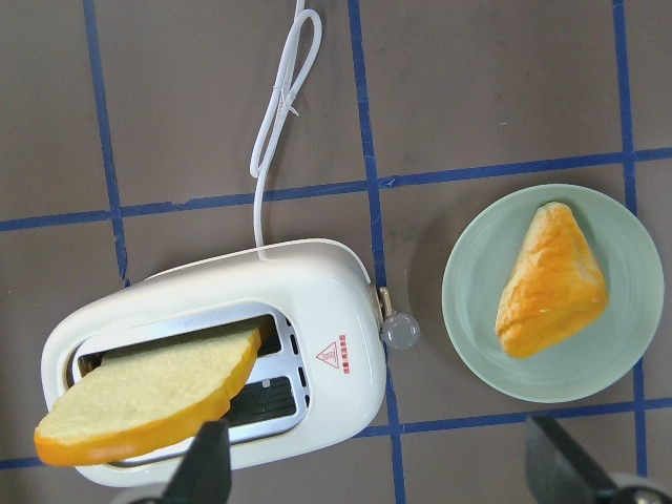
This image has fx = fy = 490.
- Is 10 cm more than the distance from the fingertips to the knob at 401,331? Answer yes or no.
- no
